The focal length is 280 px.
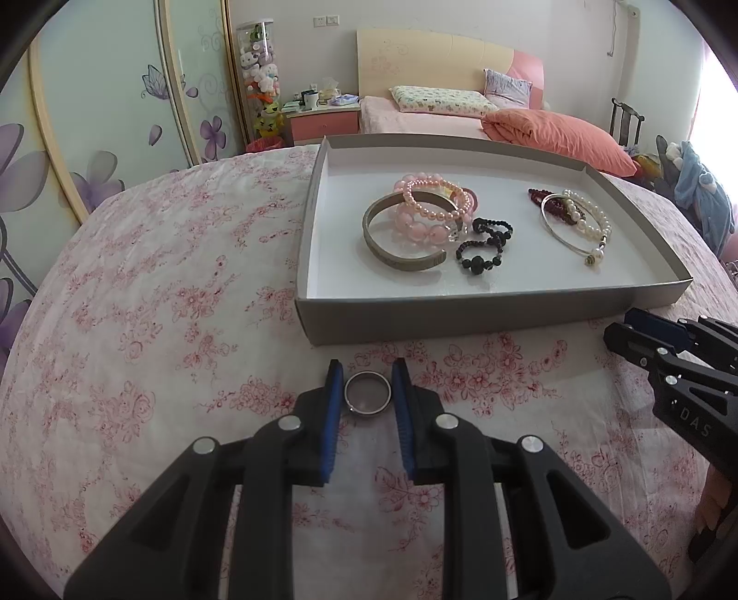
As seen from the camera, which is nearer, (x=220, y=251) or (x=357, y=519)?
(x=357, y=519)

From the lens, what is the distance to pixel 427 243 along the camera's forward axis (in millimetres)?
182

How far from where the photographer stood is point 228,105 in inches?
55.45

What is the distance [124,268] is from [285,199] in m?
0.164

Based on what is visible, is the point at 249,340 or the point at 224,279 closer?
the point at 249,340

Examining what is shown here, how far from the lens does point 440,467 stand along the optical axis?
63mm

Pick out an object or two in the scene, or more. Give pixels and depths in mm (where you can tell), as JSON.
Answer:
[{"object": "tray", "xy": [485, 319], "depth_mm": 126}, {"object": "silver ring", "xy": [368, 400]}, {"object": "window", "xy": [720, 116]}]

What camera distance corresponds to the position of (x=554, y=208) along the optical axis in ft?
0.696

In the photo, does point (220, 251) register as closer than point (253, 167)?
Yes

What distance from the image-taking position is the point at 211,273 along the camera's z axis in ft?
0.568

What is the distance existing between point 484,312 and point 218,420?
13.4 cm

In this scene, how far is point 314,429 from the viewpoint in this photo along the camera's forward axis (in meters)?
0.076

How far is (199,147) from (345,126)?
91.0cm

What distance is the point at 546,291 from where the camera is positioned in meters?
0.112

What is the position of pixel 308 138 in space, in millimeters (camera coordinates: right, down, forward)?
(-390, -1061, 1610)

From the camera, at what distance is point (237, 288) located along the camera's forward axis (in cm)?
16.3

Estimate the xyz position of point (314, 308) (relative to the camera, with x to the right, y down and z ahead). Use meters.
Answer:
(-0.022, 0.003, 0.113)

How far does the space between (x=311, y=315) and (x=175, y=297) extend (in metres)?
0.116
